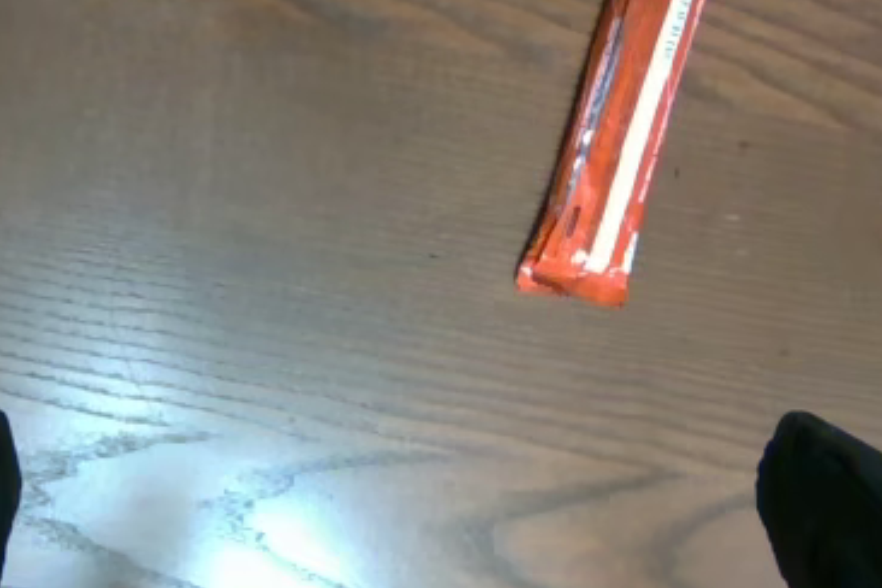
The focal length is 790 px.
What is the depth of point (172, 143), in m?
0.327
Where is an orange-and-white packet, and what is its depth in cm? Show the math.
Pixel: (579, 256)
Endpoints: (581, 95), (666, 121)
Apparent size = √((666 - 581)² + (121 - 95)²) = 89 px
Physical size ≈ 3.9 cm
Distance from the camera = focal length × physical size / apparent size = 790 × 3.9 / 89 = 34.6 cm
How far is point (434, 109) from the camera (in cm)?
34.9
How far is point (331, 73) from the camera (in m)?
0.339
